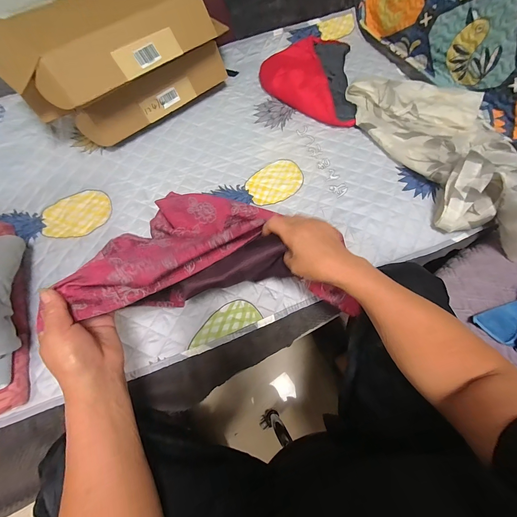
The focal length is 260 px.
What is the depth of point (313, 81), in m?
0.711
